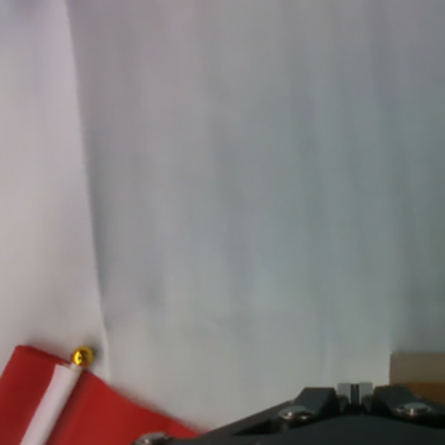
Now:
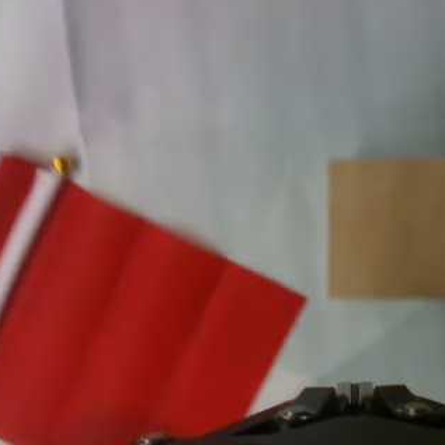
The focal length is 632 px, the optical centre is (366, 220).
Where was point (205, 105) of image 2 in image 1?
[240, 291]
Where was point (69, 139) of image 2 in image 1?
[90, 331]
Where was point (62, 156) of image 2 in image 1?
[82, 348]
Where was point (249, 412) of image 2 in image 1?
out of view
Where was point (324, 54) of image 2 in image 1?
[369, 236]
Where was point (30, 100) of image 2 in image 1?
[49, 285]
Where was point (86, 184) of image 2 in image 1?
[106, 377]
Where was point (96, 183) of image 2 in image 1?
[117, 375]
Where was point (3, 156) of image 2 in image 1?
[20, 349]
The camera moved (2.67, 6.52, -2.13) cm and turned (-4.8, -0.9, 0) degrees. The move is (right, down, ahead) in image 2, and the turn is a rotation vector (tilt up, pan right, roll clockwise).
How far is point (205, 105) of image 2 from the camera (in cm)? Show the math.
Match in image 1: (240, 291)
Lens distortion: small
Corrected for the turn = (240, 291) rotated by (4.8, 0.9, 0) degrees = (251, 238)
Disparity in y = 238 - 105 = 133 px
Pixels from centre = 238 - 220 = 18 px
Depth = (focal length * move down - pixels from centre * move ahead) / disparity = (632 * 6.52 - 18 * (-2.13)) / 133 = (4120.64 - (-38.34)) / 133 = 4158.98 / 133 = 31.3 cm
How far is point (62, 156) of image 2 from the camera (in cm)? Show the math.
Match in image 1: (82, 348)
Lens distortion: small
Corrected for the turn = (82, 348) rotated by (4.8, 0.9, 0) degrees = (98, 293)
Disparity in y = 293 - 156 = 137 px
Pixels from centre = 293 - 220 = 73 px
Depth = (focal length * move down - pixels from centre * move ahead) / disparity = (632 * 6.52 - 73 * (-2.13)) / 137 = (4120.64 - (-155.49)) / 137 = 4276.13 / 137 = 31.2 cm
